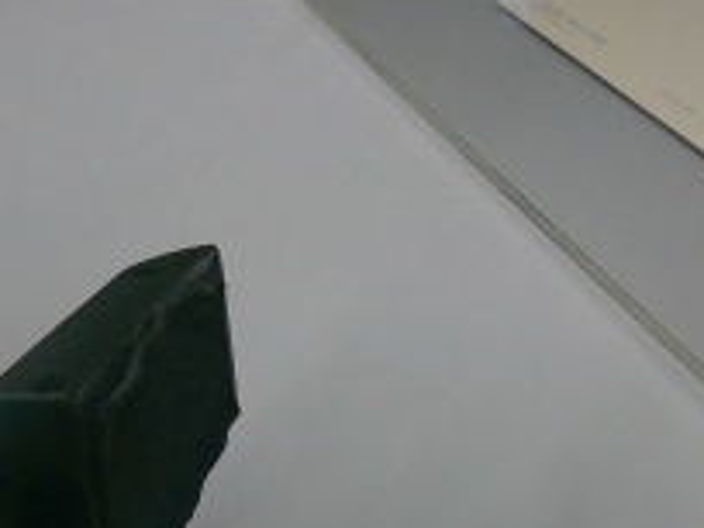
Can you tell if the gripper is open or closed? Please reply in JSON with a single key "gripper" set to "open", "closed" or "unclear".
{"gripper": "unclear"}
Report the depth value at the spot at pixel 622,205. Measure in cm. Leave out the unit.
22.2
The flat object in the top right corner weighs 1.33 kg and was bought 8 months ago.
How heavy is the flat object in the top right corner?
1.33 kg
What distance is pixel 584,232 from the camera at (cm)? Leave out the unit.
21.4
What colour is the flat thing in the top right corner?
Cream or beige
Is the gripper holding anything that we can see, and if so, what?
Nothing that can be seen
